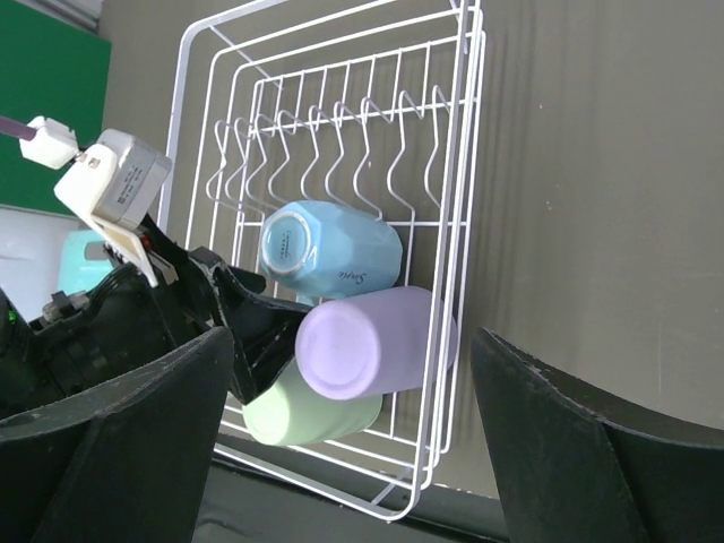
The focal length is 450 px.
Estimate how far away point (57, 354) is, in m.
0.225
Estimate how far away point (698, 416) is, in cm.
29.4
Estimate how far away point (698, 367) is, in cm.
29.6
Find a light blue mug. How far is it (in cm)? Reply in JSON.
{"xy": [325, 249], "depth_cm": 31.1}
